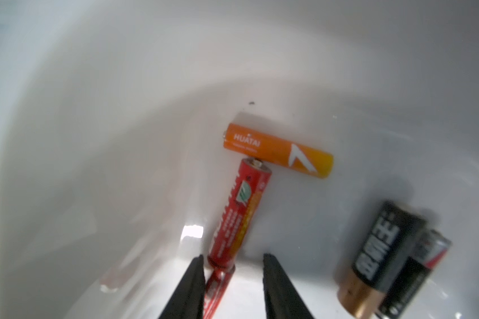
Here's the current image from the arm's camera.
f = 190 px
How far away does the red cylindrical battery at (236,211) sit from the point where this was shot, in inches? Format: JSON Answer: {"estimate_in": 3.3}
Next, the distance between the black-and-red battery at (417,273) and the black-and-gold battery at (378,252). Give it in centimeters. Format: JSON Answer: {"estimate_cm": 1.8}
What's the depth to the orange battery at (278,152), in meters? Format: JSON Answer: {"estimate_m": 0.082}
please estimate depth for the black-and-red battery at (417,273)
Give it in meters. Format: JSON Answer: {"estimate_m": 0.082}
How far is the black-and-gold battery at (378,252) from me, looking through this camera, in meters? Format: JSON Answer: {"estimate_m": 0.083}
